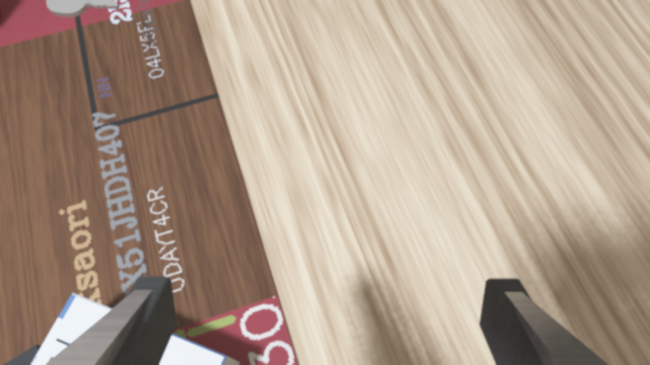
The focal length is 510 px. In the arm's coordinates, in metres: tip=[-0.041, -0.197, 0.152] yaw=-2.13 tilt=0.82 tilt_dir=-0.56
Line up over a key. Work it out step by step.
Key: pixel (77, 6)
Spot straight below the gripper: (328, 358)
Offset right in the picture ≈ -0.168 m
Offset up in the picture ≈ 0.222 m
Picture right, in the arm's axes = (cos(yaw), sin(yaw)) = (cos(-2.13), sin(-2.13)) = (-0.531, -0.848)
Picture up, in the arm's axes = (-sin(yaw), cos(yaw)) = (0.848, -0.531)
Move = offset right × picture right + offset up × picture up = -0.168 × (-0.531, -0.848) + 0.222 × (0.848, -0.531) = (0.277, 0.025) m
New position = tip + move = (-0.041, -0.197) + (0.277, 0.025) = (0.236, -0.172) m
Distance to move = √(0.277² + 0.025²) = 0.278 m
Lined up to begin with (within 0.02 m)? 0.278 ≥ 0.02, so no
